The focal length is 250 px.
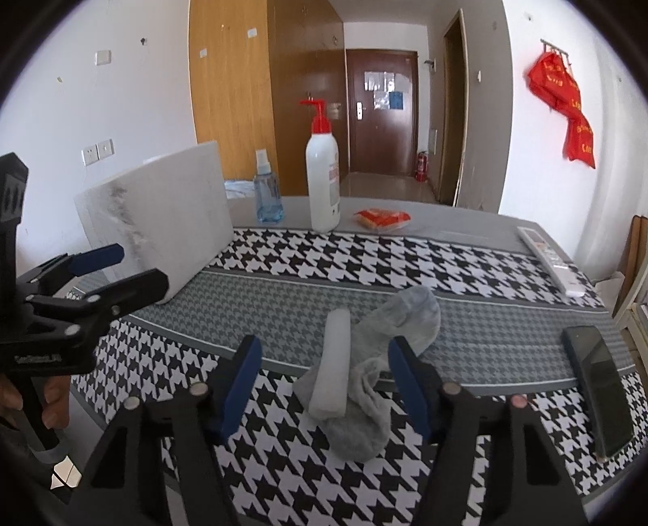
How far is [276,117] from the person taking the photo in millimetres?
1196

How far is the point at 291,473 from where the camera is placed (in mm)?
119

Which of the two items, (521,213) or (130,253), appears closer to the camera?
(130,253)

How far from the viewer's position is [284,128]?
132.7cm

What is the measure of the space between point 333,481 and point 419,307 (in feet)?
0.525

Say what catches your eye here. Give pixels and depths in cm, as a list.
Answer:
- houndstooth-covered counter [324, 259]: 31.2 cm
- white foam stick [334, 364]: 16.7 cm
- crumpled grey knit sock [389, 324]: 20.7 cm

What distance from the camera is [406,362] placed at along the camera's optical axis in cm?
9.3

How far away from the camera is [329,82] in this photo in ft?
6.724

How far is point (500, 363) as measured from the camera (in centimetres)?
16.7

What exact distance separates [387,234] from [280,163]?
123.3cm

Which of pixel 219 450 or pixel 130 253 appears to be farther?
pixel 130 253

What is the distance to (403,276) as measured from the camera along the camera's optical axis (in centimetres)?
27.6

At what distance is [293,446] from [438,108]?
3.232m

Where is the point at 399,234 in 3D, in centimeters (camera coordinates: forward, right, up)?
(35.8, 11.3, 6.2)

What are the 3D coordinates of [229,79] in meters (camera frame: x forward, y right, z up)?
(1.039, -0.562, 1.158)

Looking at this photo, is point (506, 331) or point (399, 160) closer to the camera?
point (506, 331)

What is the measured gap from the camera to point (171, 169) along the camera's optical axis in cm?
22.3

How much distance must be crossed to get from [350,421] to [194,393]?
9.7 cm
